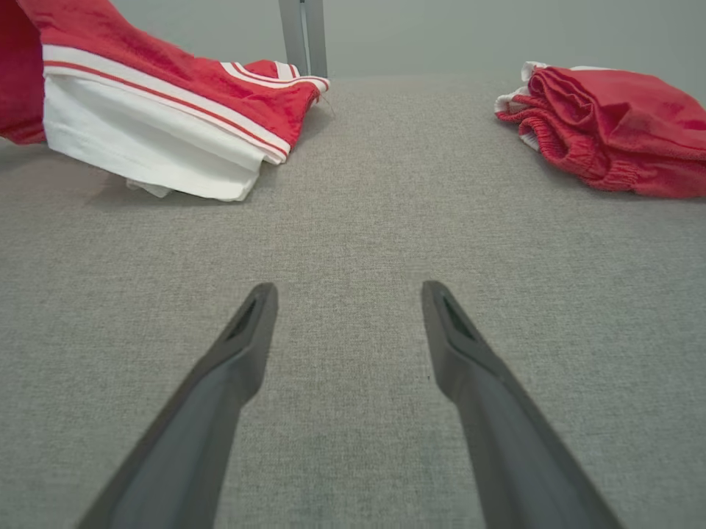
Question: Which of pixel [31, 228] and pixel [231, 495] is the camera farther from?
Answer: Pixel [31, 228].

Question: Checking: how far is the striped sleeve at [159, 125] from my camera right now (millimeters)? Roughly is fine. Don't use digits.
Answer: Two hundred twenty-three millimetres.

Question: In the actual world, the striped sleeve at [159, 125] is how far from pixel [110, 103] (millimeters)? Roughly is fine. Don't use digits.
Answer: Thirty millimetres.

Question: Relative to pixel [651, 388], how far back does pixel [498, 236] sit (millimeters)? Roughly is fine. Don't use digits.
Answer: Fifty-five millimetres.

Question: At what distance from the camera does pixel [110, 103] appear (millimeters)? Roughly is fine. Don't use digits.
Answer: Two hundred thirteen millimetres.

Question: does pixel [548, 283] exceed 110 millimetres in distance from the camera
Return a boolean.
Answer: True

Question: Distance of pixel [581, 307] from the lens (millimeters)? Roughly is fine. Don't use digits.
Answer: One hundred ninety-five millimetres.

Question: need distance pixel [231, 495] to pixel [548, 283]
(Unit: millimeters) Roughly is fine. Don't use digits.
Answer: One hundred eighty-nine millimetres.

